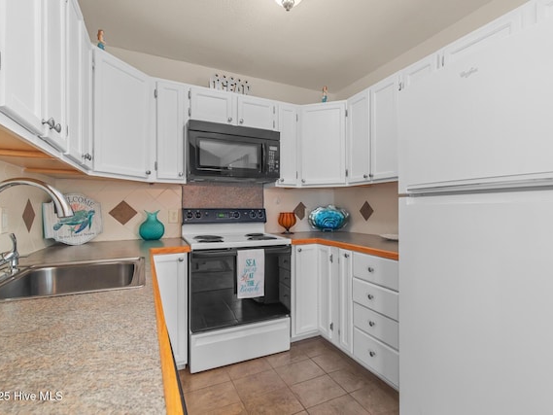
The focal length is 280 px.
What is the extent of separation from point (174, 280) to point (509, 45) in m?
2.07

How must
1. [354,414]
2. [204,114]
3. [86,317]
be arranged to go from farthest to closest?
[204,114] → [354,414] → [86,317]

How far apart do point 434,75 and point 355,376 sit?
187 cm

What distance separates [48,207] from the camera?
1.95 meters

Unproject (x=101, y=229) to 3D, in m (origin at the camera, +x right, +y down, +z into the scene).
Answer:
(-1.40, 0.18, 2.30)

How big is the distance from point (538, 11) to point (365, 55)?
1.33 meters

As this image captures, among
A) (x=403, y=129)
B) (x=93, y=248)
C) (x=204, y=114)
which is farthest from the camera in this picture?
(x=204, y=114)

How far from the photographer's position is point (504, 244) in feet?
2.94

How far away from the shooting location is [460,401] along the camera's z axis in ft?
3.35

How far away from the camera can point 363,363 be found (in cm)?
189

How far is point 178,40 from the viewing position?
227 cm

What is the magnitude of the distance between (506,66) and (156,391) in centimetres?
128

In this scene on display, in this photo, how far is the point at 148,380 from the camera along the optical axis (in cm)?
44

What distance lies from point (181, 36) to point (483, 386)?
274 cm

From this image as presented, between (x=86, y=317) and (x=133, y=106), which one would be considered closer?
(x=86, y=317)

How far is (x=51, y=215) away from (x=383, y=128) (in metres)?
2.48

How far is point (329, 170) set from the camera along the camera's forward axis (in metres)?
2.64

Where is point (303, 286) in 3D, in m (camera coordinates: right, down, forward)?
(0.23, 0.66, 2.34)

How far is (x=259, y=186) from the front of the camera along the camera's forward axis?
2798 mm

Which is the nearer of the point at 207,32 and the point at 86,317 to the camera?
the point at 86,317

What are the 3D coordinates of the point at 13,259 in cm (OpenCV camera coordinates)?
(-108, 21, 118)

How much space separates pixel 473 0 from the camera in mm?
1795

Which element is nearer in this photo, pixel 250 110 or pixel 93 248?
pixel 93 248
